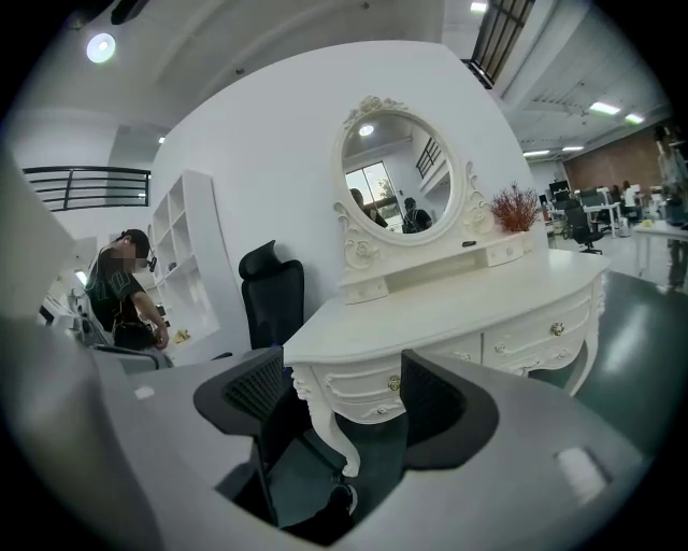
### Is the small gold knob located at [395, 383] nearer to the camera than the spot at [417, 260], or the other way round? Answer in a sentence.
The small gold knob located at [395, 383] is closer to the camera.

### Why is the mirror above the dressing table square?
The mirror isn't square; it is oval.

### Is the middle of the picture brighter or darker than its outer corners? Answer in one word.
Brighter

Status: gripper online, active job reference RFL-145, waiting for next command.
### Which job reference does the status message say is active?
RFL-145

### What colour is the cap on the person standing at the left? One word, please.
Black

